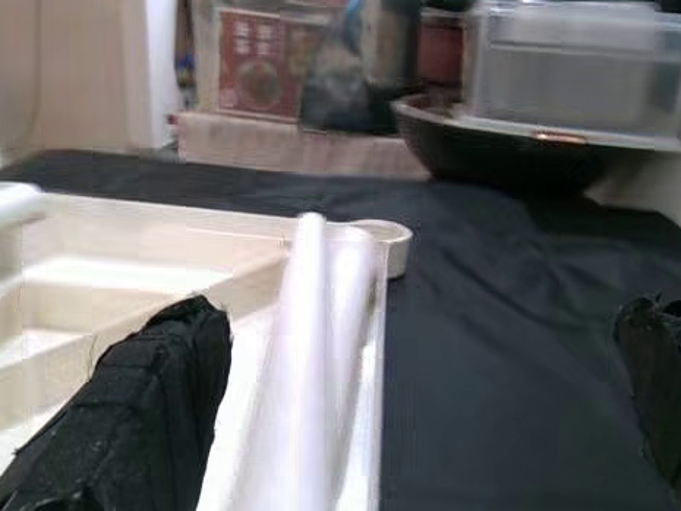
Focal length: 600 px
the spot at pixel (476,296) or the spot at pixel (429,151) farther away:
The spot at pixel (429,151)
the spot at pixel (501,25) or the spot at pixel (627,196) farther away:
The spot at pixel (627,196)
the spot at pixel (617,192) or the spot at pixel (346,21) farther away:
The spot at pixel (346,21)
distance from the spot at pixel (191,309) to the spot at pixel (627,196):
33.6 inches
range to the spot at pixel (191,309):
3.9 inches
